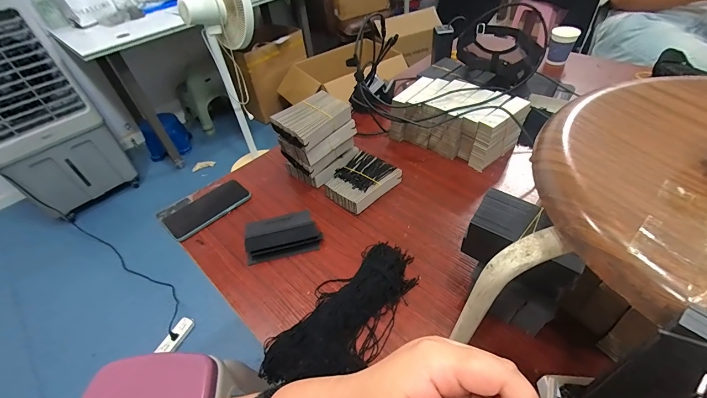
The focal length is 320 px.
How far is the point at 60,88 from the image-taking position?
1.525 m

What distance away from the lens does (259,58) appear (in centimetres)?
194.0

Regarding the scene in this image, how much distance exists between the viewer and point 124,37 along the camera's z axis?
143.7cm

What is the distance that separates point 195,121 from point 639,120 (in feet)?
7.885

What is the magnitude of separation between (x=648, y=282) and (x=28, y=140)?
2.245m

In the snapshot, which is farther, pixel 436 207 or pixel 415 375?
pixel 436 207

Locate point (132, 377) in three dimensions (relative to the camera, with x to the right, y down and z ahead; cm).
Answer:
(-47.4, 38.3, 69.1)

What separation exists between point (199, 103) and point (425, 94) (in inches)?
74.35

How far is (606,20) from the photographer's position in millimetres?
1299

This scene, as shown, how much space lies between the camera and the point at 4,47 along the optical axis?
1.395 m

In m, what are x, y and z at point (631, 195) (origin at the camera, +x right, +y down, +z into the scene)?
(0.179, -0.002, 0.208)

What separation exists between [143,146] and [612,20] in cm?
270.4

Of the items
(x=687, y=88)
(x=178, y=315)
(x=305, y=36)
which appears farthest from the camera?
(x=305, y=36)

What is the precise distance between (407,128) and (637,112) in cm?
49.9

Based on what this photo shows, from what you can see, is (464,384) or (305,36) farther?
(305,36)

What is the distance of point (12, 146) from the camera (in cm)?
151.4

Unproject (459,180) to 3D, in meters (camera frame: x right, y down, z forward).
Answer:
(0.220, -0.039, 0.672)

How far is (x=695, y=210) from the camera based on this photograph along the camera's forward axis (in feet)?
0.665

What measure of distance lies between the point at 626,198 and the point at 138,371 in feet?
2.905

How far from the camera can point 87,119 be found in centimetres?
177.2

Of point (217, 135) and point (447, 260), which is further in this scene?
point (217, 135)

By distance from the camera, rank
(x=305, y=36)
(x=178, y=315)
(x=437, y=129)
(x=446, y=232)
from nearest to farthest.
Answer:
1. (x=446, y=232)
2. (x=437, y=129)
3. (x=178, y=315)
4. (x=305, y=36)

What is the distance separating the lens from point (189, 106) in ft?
6.981
